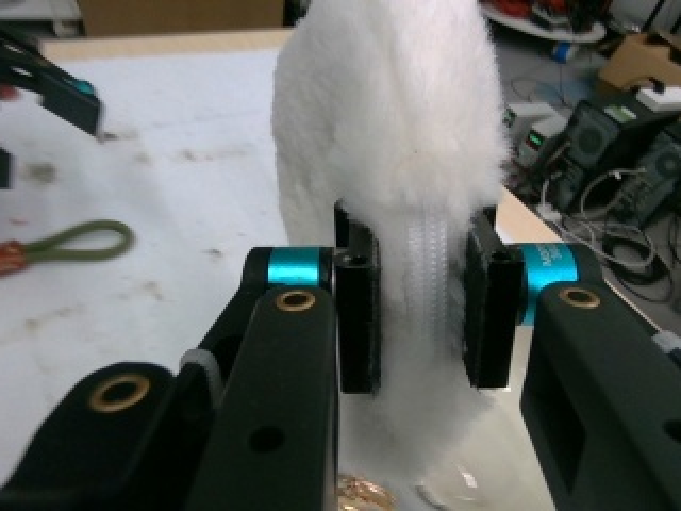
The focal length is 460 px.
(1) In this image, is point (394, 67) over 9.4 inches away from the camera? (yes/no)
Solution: No.
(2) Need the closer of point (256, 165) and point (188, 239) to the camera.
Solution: Point (188, 239).
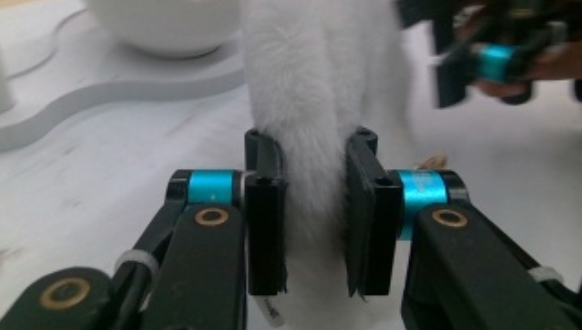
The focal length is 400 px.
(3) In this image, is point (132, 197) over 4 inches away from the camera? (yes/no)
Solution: Yes.
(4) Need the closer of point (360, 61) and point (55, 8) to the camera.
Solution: Point (360, 61).
